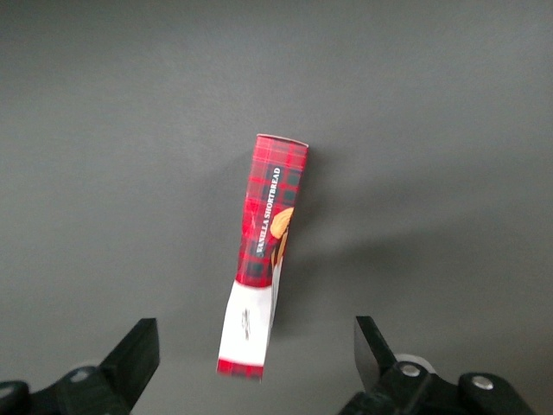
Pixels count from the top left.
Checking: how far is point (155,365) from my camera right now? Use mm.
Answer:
about 143 mm
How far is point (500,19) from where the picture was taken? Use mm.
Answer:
about 322 mm
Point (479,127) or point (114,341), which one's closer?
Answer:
point (479,127)
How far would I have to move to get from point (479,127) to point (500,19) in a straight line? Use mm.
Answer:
about 101 mm
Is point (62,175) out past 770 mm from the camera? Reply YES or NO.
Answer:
NO
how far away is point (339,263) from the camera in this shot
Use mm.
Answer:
about 374 mm
